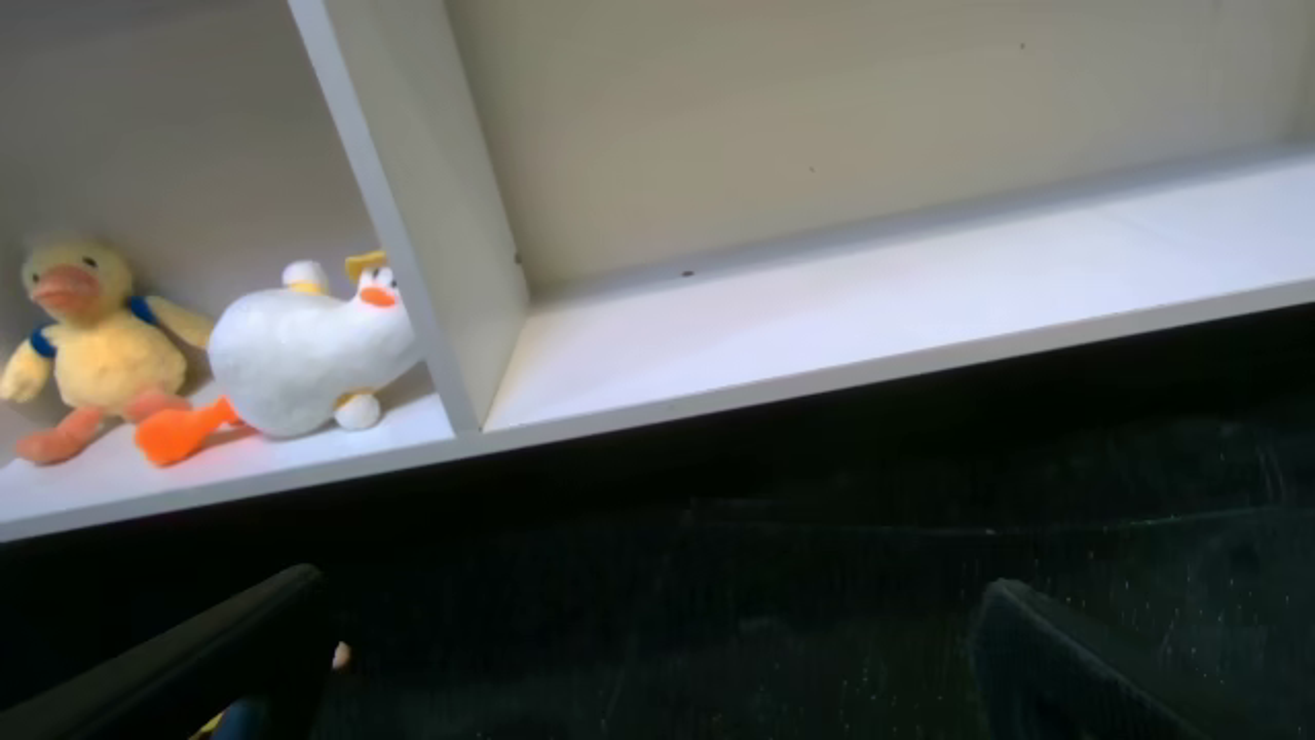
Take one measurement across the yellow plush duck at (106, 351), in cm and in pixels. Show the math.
Physical size: about 11.8 cm
Edges: (87, 444), (125, 263)
Size in pixels = sqrt((125 - 87)^2 + (444 - 263)^2) = 185 px
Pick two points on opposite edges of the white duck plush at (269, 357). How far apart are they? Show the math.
Physical size: about 7.5 cm
Edges: (258, 292), (284, 435)
Size in pixels = sqrt((284 - 258)^2 + (435 - 292)^2) = 145 px
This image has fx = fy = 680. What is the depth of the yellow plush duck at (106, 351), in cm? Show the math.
Depth = focal length * physical size / size in pixels = 680 * 11.8 / 185 = 43.4 cm
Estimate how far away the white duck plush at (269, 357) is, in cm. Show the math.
Depth = focal length * physical size / size in pixels = 680 * 7.5 / 145 = 35.2 cm
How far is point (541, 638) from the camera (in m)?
0.320
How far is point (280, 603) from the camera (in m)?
0.083
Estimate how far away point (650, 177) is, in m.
0.456
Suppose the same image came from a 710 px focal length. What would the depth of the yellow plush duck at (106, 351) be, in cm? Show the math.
Depth = focal length * physical size / size in pixels = 710 * 11.8 / 185 = 45.3 cm
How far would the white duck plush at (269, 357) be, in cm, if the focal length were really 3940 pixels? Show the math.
Depth = focal length * physical size / size in pixels = 3940 * 7.5 / 145 = 203.8 cm
